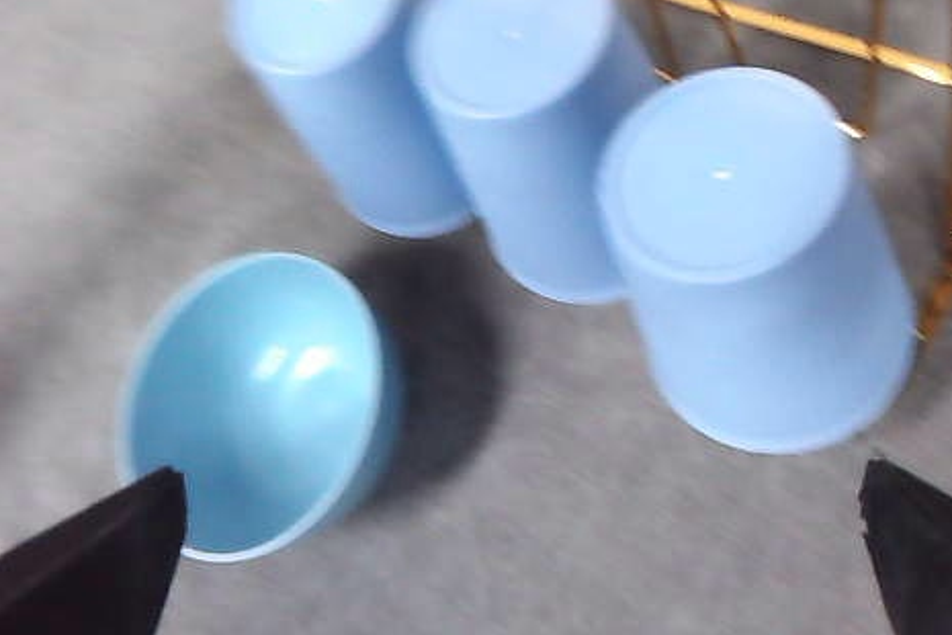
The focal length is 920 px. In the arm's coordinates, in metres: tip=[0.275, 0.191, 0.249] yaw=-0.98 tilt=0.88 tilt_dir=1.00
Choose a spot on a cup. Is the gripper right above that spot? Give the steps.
Cup: at (742, 220)
Going straight down, the gripper lands at: (815, 609)
Error right in the image ≈ 0.017 m, after correcting for the viewing angle (in raw pixels, the point is left of the landing spot)
Error up in the image ≈ 0.072 m
Image right, in the arm's axes = (cos(yaw), sin(yaw)) = (cos(-0.98), sin(-0.98)) = (0.557, -0.830)
Image up, in the arm's axes = (-sin(yaw), cos(yaw)) = (0.830, 0.557)
Move = error right * image right + error up * image up = 0.017 * (0.557, -0.830) + 0.072 * (0.830, 0.557) = (0.069, 0.026) m
Target = tip + move = (0.275, 0.191) + (0.069, 0.026) = (0.344, 0.217) m
Distance to move = sqrt(0.069^2 + 0.026^2) = 0.074 m
Lined up (within 0.02 m)? 0.074 >= 0.02, so no
